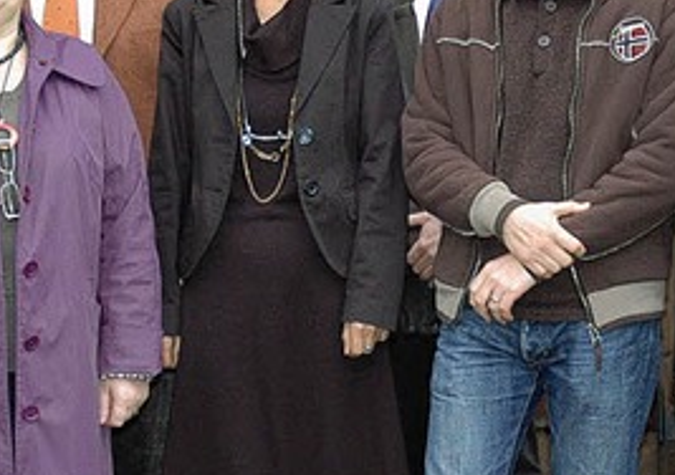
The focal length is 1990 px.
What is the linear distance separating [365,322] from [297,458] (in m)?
0.31

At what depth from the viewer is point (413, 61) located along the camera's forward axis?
14.9 ft

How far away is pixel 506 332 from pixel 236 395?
0.59 m

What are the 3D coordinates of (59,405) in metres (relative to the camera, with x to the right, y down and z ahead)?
(-0.51, 0.31, 3.65)

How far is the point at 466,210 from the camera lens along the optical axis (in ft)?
12.2

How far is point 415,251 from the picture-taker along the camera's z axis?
14.4 feet

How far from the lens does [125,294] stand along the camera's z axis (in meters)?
3.80

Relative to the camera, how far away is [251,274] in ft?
13.2

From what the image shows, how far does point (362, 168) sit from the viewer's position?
4.06 m

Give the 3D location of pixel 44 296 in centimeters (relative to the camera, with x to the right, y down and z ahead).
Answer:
(-54, 11, 363)

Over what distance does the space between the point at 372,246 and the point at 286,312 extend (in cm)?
22

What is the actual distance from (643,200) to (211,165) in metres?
0.91

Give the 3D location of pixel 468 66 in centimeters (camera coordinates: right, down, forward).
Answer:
(25, -33, 387)

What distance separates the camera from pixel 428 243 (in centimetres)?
435

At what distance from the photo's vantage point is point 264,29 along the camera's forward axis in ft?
13.5

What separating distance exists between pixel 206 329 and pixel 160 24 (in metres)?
0.80

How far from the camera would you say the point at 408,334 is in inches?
186

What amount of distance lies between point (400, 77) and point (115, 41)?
73cm
